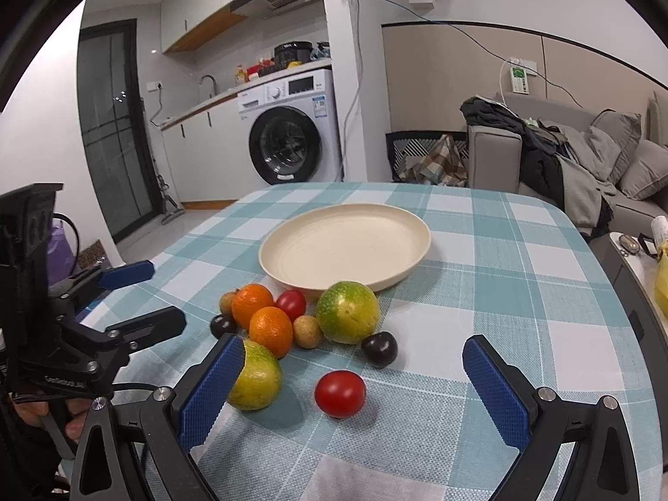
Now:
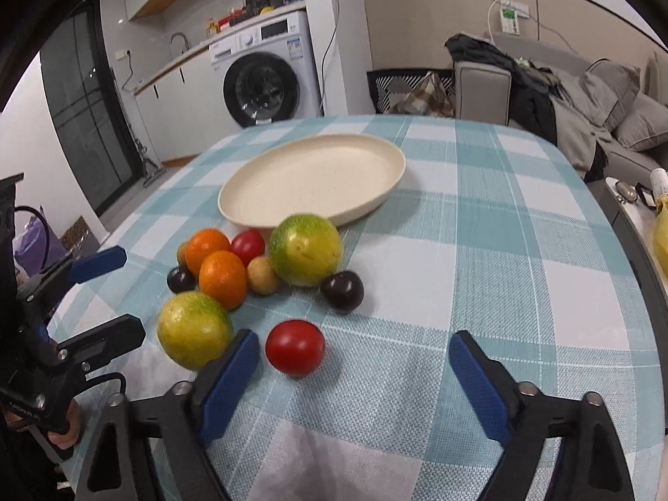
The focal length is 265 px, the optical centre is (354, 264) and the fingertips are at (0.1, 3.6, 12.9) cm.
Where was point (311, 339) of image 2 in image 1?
[356, 387]
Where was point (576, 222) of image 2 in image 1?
[579, 284]
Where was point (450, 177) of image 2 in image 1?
[468, 248]
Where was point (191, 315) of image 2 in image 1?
[250, 361]
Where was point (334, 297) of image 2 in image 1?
[372, 353]
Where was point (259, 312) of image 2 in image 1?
[302, 363]
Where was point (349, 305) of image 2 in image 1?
[385, 361]
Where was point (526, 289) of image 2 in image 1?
[533, 346]
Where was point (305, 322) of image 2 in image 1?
[351, 373]
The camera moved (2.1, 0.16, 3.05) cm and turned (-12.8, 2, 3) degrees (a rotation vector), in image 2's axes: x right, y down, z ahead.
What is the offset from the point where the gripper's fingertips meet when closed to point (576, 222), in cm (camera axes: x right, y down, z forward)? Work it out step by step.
Match in image 1: (579, 284)
Lens distortion: too large to triangulate
Estimated depth ~ 19.6 cm
Right of the camera ~ 22.8 cm
Down from the camera ~ -4.3 cm
From the fingertips = (right, down, depth) - fingertips = (22.8, -4.3, 19.6) - (0.1, 3.6, 12.9) = (22.7, -7.9, 6.7) cm
Between the fingers? no
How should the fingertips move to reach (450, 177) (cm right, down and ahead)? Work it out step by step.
Match in image 1: (468, 248)
Lens distortion: small
Without the rotation = (468, 248) rotated by (12.8, -2, -3) degrees = (459, 181)
Parallax in x = 459 - 450 = 9 px, too small to triangulate
Estimated depth ~ 26.4 cm
Right of the camera ~ 10.5 cm
Down from the camera ~ -9.5 cm
From the fingertips = (right, down, depth) - fingertips = (10.5, -9.5, 26.4) - (0.1, 3.6, 12.9) = (10.4, -13.1, 13.5) cm
Between the fingers? no
